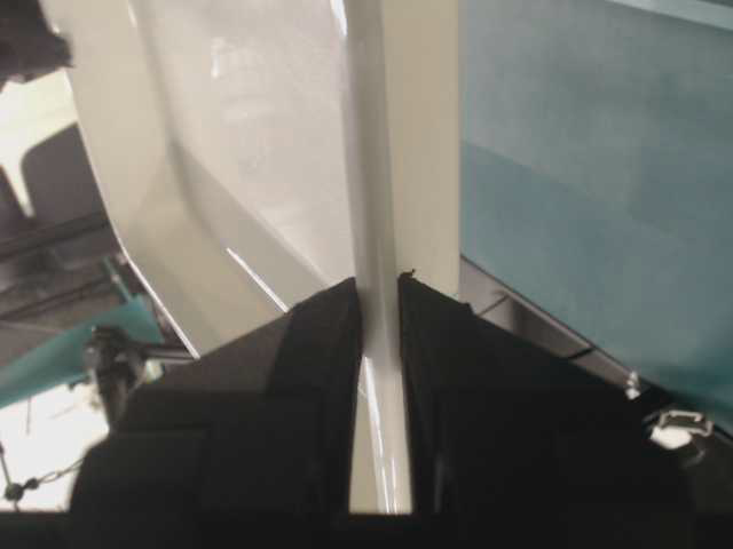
Question: Which one is more distant from the lens: the point at x=654, y=81 or the point at x=600, y=204?
Answer: The point at x=600, y=204.

Question: How far into the scene is the point at x=717, y=184, counting from the camera?
Answer: About 0.47 metres.

Question: What's the z-distance of the point at x=600, y=240 from the camera?
Answer: About 0.58 metres.

